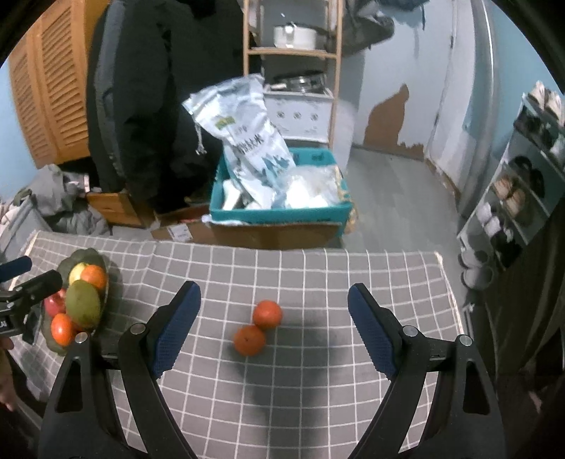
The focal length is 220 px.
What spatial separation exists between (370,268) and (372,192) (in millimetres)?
917

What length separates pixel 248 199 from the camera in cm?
58.3

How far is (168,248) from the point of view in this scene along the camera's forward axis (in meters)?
0.384

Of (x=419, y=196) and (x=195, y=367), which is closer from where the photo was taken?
(x=195, y=367)

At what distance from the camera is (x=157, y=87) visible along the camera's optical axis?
411 mm

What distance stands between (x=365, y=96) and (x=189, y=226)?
1.368m

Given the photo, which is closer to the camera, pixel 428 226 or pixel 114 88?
pixel 114 88

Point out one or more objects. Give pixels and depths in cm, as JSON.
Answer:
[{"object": "grey checked tablecloth", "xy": [317, 388], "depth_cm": 24.7}]

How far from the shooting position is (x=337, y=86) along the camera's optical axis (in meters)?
0.558

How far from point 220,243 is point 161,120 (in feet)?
1.267

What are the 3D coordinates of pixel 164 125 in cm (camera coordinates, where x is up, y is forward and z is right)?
(29.1, 51.4, -30.8)

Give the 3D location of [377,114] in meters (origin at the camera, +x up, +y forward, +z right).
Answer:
(0.817, 1.275, 0.746)

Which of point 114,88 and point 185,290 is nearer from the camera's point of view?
point 185,290

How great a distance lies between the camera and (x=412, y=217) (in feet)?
3.301

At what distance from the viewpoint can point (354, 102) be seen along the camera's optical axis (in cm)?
85.5

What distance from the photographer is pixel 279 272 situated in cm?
36.2

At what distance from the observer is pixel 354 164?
134.6cm

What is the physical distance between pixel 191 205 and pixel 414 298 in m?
0.873
